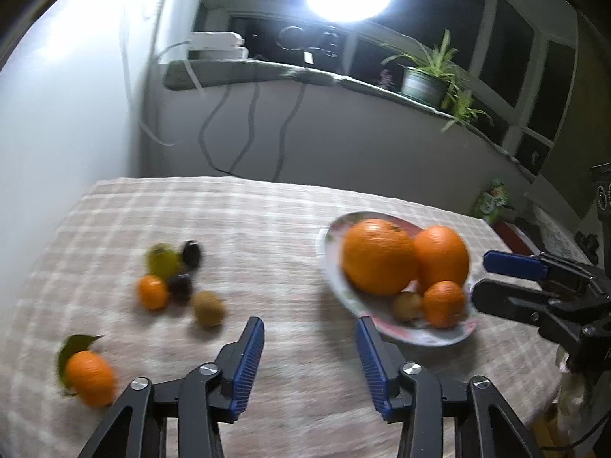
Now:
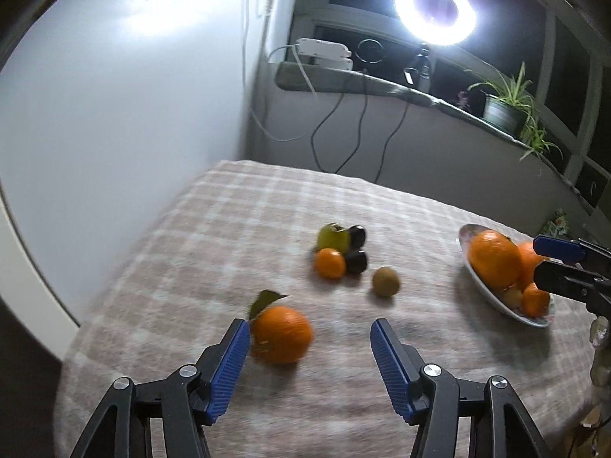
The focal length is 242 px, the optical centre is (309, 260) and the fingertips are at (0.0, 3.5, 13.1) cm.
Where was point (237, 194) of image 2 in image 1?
[98, 220]
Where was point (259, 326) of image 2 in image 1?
[66, 373]
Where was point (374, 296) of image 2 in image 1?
[197, 327]
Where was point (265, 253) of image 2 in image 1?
[101, 286]
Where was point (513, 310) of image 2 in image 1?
[407, 323]
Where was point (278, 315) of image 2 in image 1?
[79, 363]
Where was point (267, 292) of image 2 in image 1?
[76, 336]
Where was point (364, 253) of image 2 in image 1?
[187, 276]
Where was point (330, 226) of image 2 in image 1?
[153, 249]
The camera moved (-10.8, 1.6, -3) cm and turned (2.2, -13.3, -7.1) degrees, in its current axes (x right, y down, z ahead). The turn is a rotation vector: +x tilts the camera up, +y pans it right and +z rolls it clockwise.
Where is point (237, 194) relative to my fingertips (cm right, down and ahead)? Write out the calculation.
In image 1: (98, 220)
Lens distortion: too large to triangulate
Estimated depth ~ 29.7 cm
Right of the camera ~ -9.4 cm
Down from the camera ~ -8.6 cm
Offset = (right, down, depth) - fingertips = (-9.4, -8.6, 29.7) - (0.0, 3.5, 13.1) = (-9.4, -12.1, 16.6) cm
Is that point where the fingertips would close? no
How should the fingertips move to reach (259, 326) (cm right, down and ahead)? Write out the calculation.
In image 1: (66, 373)
Lens distortion: too large to triangulate
Estimated depth ~ 13.8 cm
Right of the camera ~ -3.0 cm
Down from the camera ~ 3.9 cm
Offset = (right, down, depth) - fingertips = (-3.0, 3.9, 13.8) - (0.0, 3.5, 13.1) = (-3.0, 0.4, 0.7) cm
Is that point where the fingertips would close? maybe
